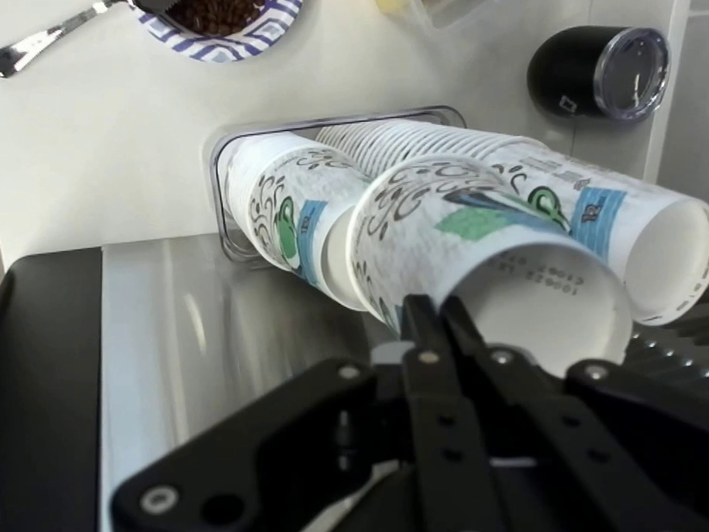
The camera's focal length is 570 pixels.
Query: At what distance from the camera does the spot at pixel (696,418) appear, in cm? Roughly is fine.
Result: 11 cm.
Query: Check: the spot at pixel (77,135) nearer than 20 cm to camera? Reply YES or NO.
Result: NO.
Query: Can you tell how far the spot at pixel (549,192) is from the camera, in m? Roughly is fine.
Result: 0.29 m.
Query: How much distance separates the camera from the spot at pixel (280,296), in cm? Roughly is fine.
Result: 42 cm.
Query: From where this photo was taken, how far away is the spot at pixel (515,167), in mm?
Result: 315 mm.
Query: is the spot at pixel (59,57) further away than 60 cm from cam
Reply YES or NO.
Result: NO.
